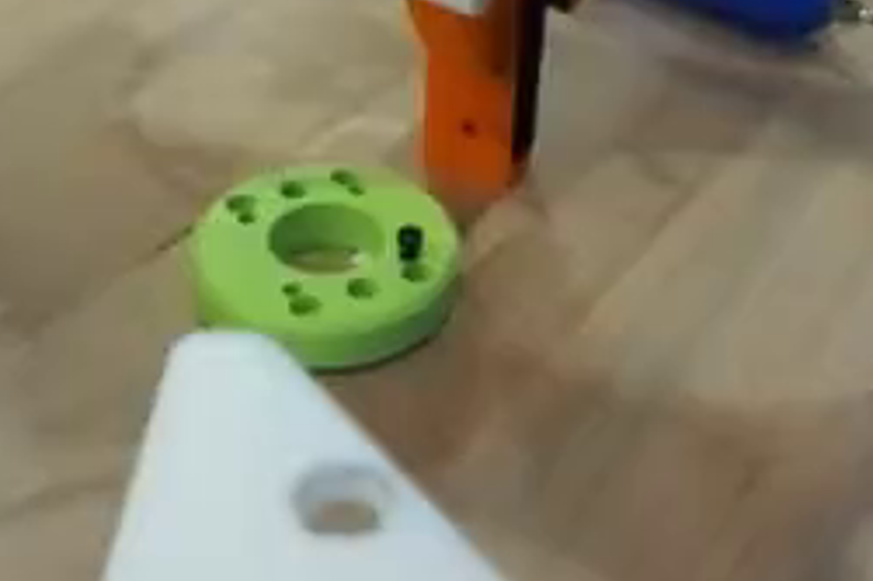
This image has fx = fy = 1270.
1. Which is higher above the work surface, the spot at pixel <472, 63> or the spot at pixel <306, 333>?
spot at pixel <472, 63>
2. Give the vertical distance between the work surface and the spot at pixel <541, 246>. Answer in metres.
0.000
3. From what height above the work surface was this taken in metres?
0.286
